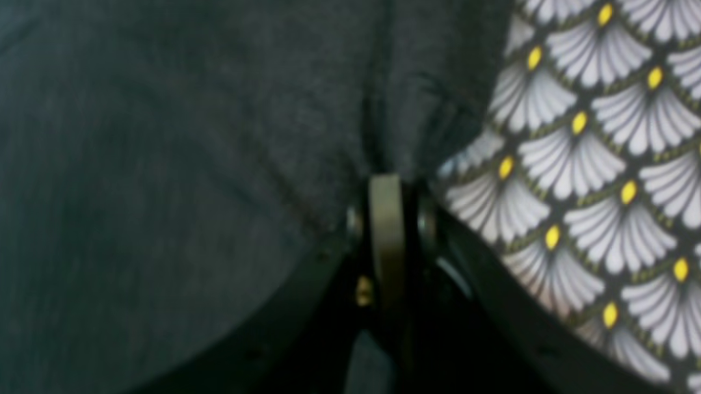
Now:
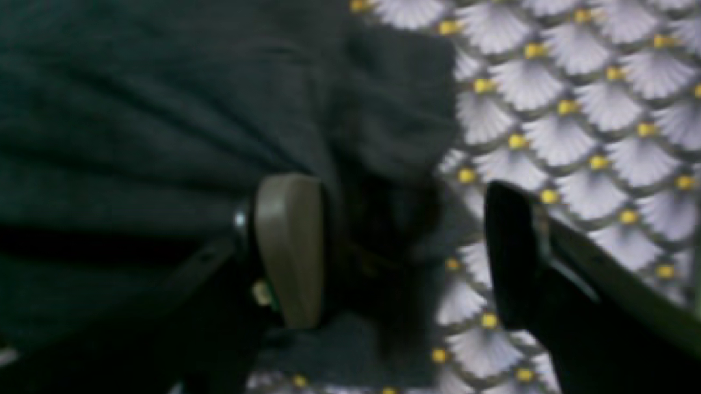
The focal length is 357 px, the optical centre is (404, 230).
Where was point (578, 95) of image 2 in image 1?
out of view
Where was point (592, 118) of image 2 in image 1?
out of view
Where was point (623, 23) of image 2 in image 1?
out of view
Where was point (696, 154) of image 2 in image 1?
out of view
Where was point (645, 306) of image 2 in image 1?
on the gripper
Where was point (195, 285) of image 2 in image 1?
on the gripper
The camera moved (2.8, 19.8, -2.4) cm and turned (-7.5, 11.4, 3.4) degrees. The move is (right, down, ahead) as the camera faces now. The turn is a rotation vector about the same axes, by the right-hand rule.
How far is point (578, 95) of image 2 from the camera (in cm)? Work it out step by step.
Same point in image 1: out of view, so can't triangulate
Depth: about 15.9 cm
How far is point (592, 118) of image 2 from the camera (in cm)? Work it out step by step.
Same point in image 1: out of view, so can't triangulate
Depth: about 16.0 cm
